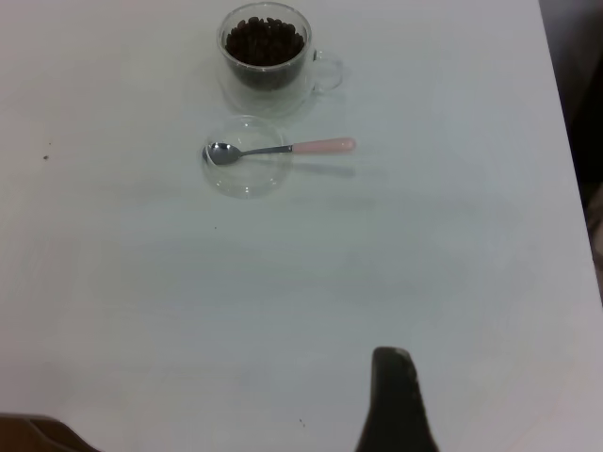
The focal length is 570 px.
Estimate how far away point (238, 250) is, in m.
0.510
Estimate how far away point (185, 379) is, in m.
0.458
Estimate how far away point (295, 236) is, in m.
0.517
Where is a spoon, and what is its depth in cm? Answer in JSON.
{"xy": [222, 153], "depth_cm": 55.4}
